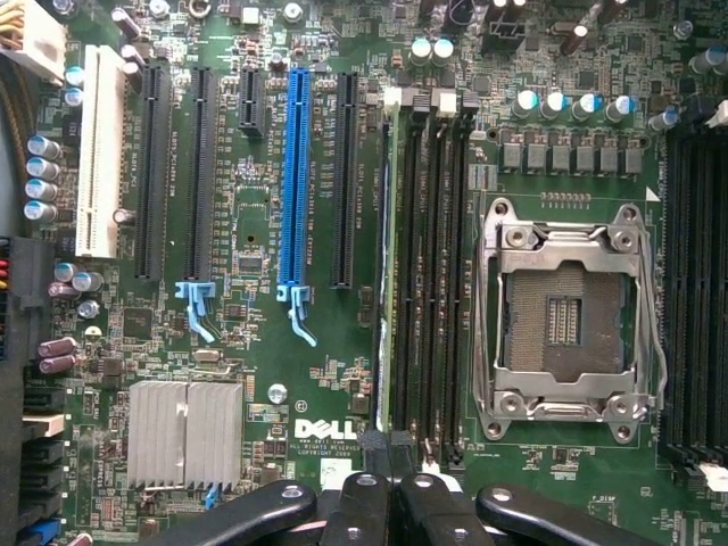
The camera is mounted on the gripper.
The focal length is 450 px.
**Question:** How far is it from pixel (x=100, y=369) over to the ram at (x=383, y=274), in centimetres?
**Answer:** ~13 cm

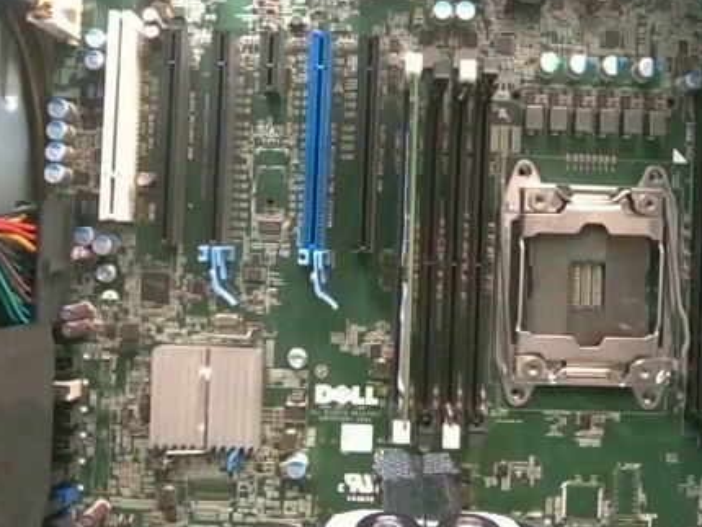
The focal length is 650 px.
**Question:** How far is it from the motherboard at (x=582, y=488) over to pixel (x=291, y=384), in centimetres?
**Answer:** ~13 cm

